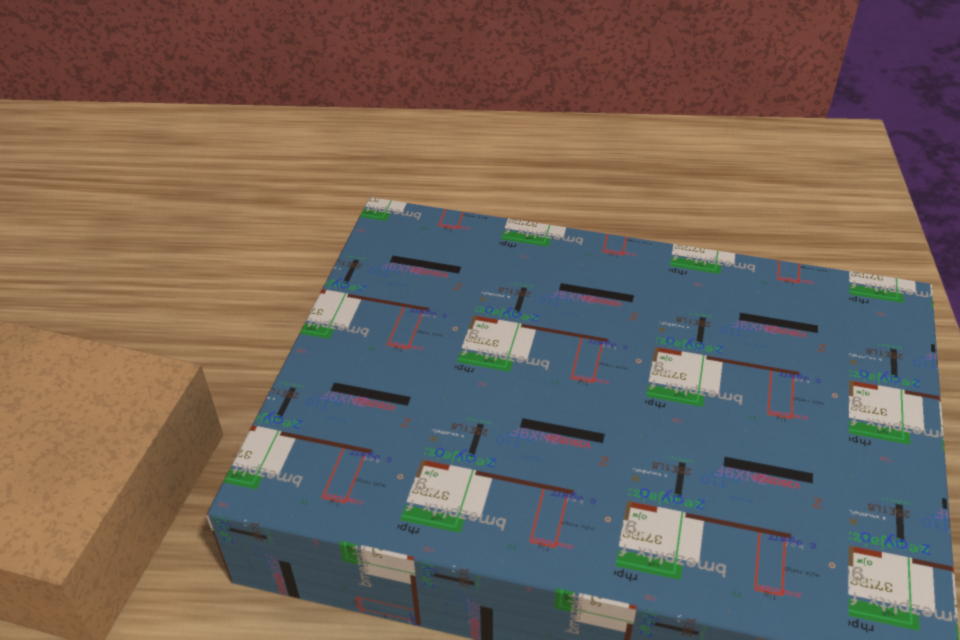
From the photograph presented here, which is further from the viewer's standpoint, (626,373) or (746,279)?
(746,279)

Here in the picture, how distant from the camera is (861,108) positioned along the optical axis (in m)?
2.010

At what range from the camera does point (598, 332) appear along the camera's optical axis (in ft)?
1.118

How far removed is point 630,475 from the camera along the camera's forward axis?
0.301 meters

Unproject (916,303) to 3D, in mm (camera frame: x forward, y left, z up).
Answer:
(348, -150, 6)

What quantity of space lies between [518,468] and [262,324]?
145 mm

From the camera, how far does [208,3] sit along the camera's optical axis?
0.593m

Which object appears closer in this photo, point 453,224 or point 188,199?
point 453,224

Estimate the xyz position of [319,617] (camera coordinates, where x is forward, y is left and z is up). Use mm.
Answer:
(314, 50, -92)

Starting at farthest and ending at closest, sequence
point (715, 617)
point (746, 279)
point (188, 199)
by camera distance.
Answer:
1. point (188, 199)
2. point (746, 279)
3. point (715, 617)

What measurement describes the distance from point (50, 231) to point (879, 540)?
1.158ft

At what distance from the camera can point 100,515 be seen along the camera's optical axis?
0.295 metres

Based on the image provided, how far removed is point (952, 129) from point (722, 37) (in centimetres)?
158.4

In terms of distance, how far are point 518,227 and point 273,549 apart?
0.150 metres

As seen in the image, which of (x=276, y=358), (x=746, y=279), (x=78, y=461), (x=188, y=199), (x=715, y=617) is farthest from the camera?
(x=188, y=199)

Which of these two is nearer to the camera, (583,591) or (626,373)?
(583,591)

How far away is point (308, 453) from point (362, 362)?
0.128ft

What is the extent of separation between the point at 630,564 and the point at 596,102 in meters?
0.402

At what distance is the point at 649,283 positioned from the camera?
14.05 inches

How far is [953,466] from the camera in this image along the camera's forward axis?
35.0 centimetres

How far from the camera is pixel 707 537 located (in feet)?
0.937

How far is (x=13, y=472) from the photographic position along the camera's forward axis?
12.03 inches

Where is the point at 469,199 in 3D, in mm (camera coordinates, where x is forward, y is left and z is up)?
(454, 5, 54)
